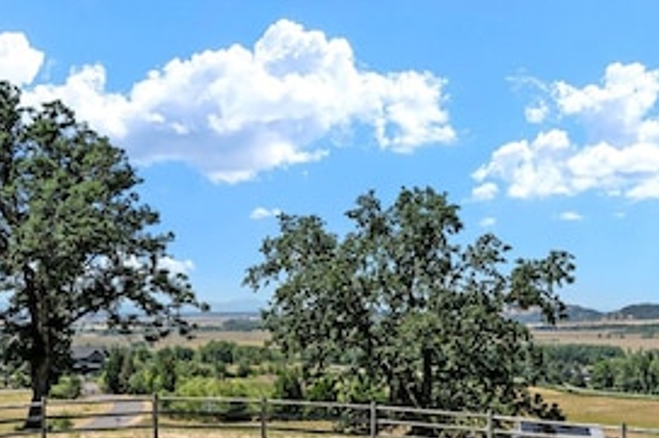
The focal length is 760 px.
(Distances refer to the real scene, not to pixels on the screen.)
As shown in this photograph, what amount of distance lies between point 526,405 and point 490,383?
216cm

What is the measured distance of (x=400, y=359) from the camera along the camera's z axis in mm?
25628

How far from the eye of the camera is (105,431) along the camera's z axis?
19774 millimetres

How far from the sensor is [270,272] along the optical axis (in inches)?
1076

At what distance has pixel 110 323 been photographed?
24584 millimetres

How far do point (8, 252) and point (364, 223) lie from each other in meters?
12.3

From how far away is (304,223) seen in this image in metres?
27.5

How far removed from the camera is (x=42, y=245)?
20795 millimetres

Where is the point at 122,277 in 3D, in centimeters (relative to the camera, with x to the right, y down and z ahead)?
(-676, 190, 2409)

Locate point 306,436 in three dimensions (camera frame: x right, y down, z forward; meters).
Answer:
(-0.63, 5.66, 19.37)

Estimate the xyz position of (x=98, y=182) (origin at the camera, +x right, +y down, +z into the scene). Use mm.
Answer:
(-7173, -1098, 23035)

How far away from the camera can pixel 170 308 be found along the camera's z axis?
25.1 metres

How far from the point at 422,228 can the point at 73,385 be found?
3042 centimetres

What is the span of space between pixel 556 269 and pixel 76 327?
16.0 metres

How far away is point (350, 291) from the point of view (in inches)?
1025

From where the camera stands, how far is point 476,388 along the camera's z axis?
26.4 m

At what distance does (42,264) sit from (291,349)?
891 centimetres
